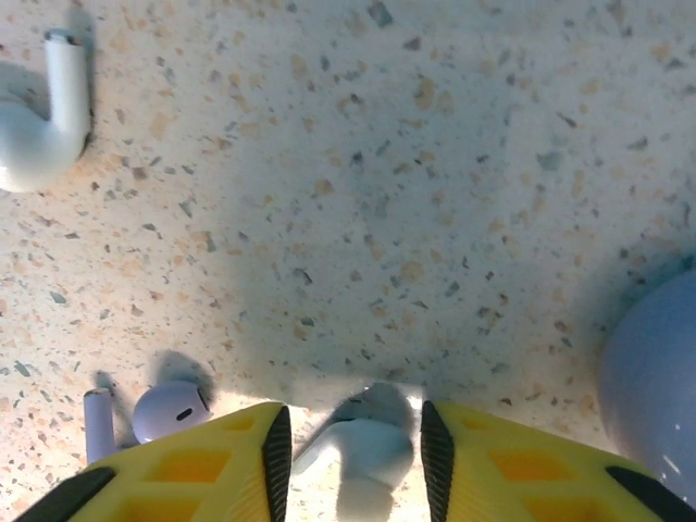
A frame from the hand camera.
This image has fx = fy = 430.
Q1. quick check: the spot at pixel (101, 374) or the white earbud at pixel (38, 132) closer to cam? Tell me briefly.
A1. Closer: the white earbud at pixel (38, 132)

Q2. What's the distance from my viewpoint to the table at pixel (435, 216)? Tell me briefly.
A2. 8.3 cm.

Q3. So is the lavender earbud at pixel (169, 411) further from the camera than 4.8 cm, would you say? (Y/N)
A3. Y

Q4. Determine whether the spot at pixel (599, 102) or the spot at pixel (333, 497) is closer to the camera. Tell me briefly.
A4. The spot at pixel (599, 102), I think.

